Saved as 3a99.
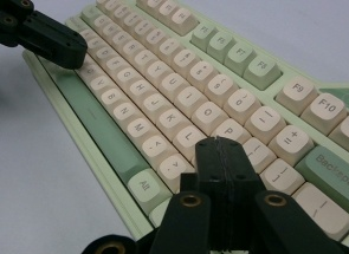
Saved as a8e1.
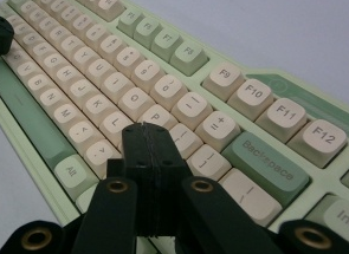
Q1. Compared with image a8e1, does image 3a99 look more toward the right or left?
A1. left

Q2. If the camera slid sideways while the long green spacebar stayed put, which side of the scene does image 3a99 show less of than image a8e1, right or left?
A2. right

